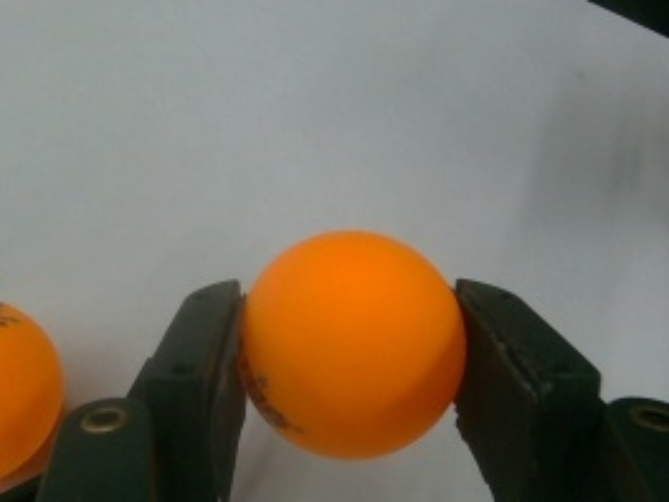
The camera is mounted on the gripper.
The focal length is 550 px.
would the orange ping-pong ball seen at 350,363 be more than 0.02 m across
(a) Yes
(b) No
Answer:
a
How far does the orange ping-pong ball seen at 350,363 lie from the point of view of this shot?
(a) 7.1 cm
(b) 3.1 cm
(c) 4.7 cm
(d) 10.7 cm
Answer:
a
